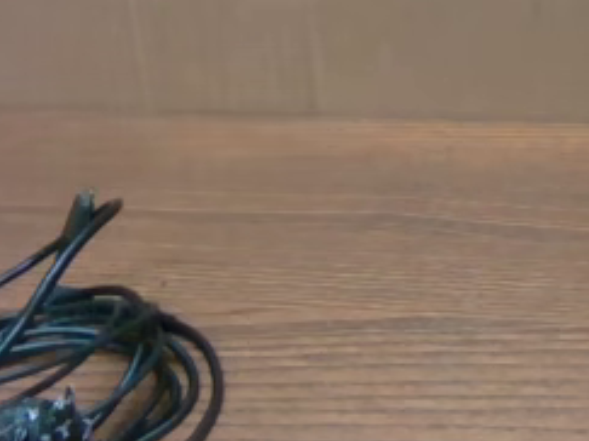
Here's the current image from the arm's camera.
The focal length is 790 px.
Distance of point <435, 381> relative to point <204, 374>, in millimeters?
~109 mm

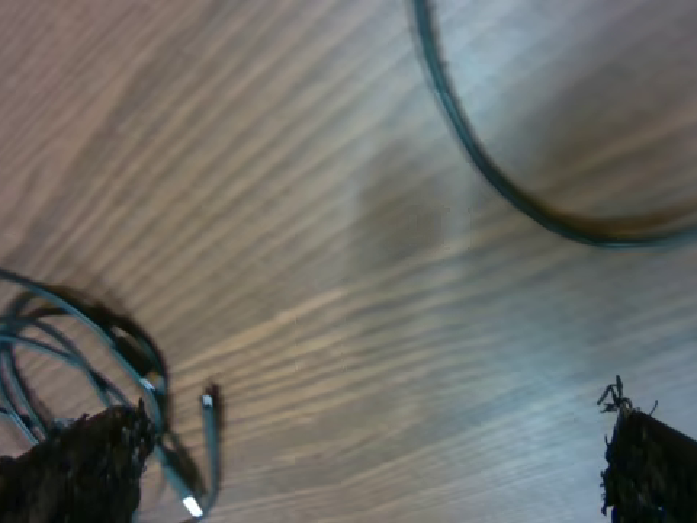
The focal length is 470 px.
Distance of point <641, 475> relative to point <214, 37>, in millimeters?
~193 mm

